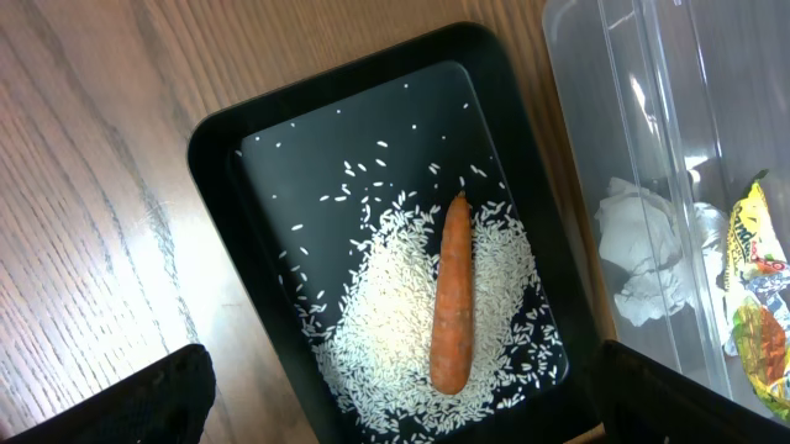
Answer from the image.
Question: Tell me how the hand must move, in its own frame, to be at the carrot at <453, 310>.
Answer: 3.6 cm right, 9.0 cm down and 13.4 cm forward.

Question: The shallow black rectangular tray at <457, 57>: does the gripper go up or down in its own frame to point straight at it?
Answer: Up.

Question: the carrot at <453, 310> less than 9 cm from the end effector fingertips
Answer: No.

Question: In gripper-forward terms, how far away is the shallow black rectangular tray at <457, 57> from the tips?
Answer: 20.7 cm.

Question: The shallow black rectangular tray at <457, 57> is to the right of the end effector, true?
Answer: Yes.

